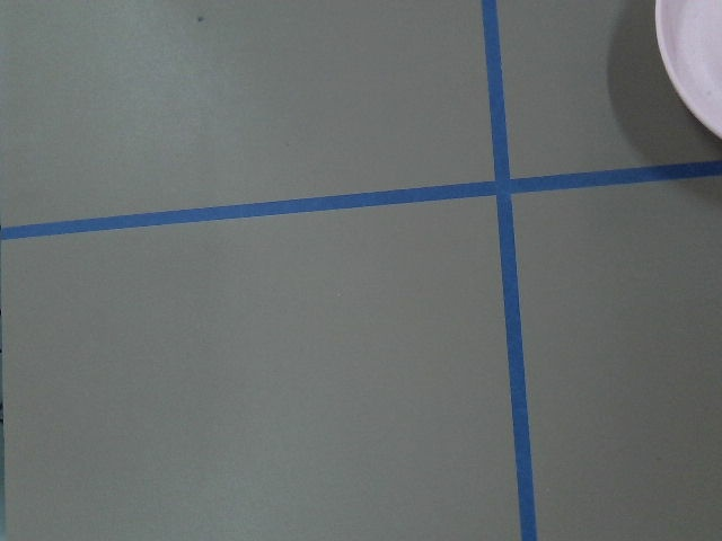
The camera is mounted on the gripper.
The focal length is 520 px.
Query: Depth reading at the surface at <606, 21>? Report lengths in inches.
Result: Around 13.9 inches.
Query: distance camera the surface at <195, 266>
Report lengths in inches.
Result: Around 15.7 inches.
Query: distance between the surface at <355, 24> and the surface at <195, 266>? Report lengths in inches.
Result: Around 8.5 inches.
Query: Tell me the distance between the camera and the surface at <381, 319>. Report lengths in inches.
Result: Around 14.6 inches.
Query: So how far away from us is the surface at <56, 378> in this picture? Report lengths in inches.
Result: Around 16.4 inches.
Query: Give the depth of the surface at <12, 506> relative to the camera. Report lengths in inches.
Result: Around 16.4 inches.
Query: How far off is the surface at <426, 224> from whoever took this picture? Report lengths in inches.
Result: Around 14.5 inches.
